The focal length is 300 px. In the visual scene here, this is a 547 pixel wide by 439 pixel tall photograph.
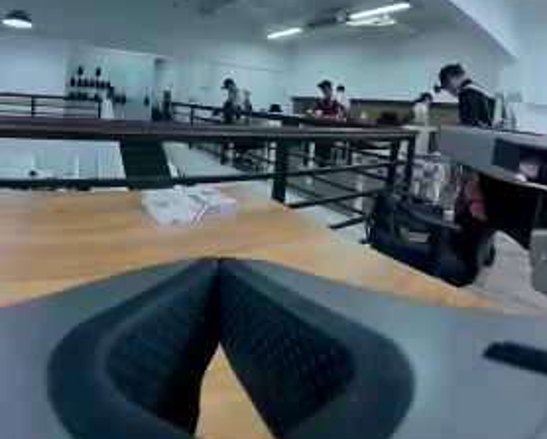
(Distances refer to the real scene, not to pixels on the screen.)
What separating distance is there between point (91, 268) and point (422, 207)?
1921 mm

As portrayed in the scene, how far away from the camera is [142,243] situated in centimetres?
74.6

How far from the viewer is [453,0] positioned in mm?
2293

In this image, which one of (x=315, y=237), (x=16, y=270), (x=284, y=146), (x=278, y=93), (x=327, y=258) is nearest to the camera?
(x=16, y=270)

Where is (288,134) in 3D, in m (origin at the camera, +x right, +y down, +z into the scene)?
(0.082, -0.420, 1.475)

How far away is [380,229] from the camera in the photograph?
78.90 inches

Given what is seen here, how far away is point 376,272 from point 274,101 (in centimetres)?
662.3

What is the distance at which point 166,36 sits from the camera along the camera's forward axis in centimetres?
531.5

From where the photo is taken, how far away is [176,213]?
2.967 feet

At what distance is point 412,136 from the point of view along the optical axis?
2.366 meters

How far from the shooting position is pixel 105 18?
448.2 cm

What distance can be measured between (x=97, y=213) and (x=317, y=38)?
690.3 cm

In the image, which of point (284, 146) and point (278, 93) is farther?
point (278, 93)

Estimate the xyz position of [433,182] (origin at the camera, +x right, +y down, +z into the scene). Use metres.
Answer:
(1.437, -0.265, 2.600)

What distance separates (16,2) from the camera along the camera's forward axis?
3.359 metres

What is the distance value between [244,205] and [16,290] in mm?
805

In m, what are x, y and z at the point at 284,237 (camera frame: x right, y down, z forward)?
(0.033, 0.054, 0.937)

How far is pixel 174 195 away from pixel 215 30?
6.435 meters

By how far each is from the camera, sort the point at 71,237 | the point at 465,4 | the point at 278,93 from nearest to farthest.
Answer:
the point at 71,237, the point at 465,4, the point at 278,93

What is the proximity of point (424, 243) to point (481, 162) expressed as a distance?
1.755m

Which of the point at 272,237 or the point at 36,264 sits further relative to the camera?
the point at 272,237

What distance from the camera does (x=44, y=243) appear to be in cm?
62.1

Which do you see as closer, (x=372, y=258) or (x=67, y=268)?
(x=67, y=268)
